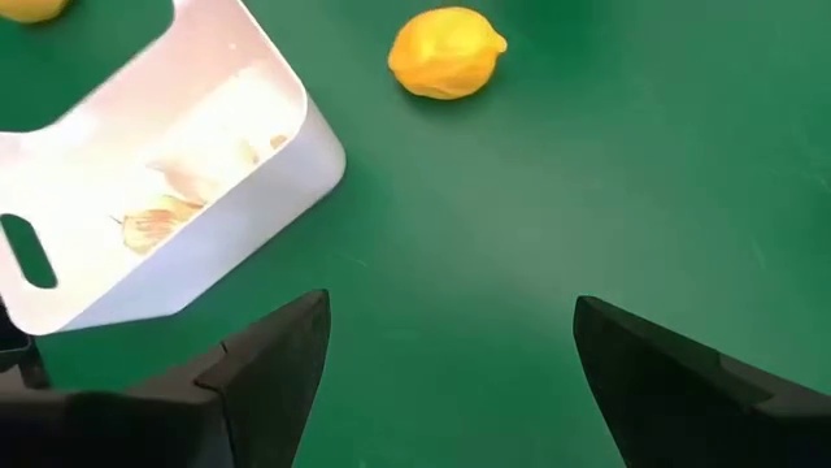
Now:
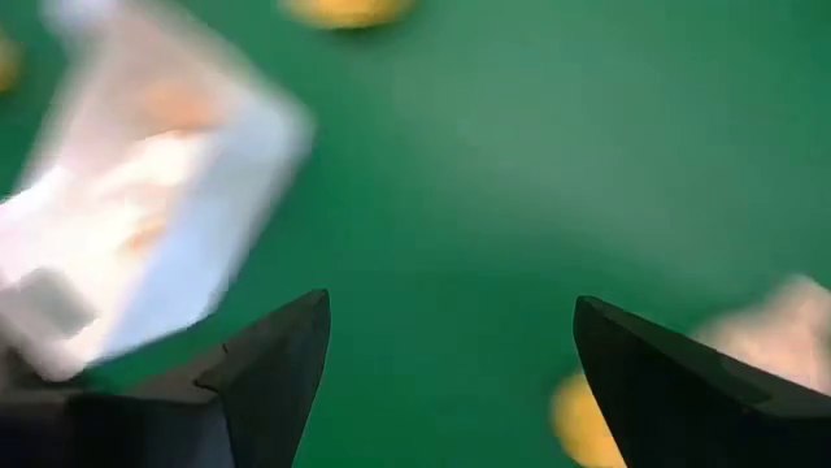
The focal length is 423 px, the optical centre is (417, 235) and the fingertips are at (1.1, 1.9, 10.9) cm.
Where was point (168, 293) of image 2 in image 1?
[163, 283]
